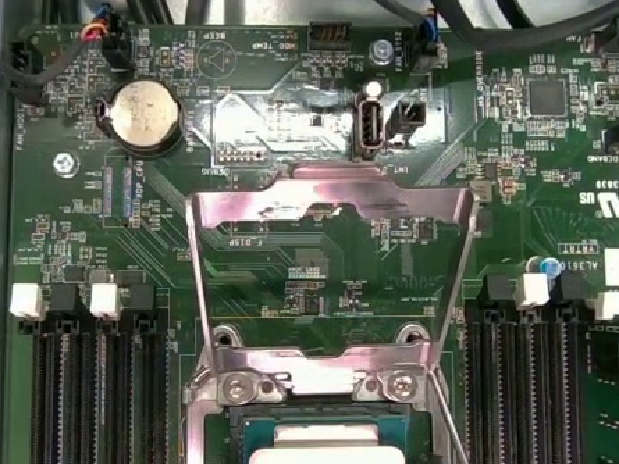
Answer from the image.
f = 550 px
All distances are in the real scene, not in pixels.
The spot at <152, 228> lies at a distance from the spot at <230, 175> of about 28 mm.
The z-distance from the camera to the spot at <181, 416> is 155 mm.
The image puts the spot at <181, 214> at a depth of 164 mm.
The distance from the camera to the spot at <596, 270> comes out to 170 mm.
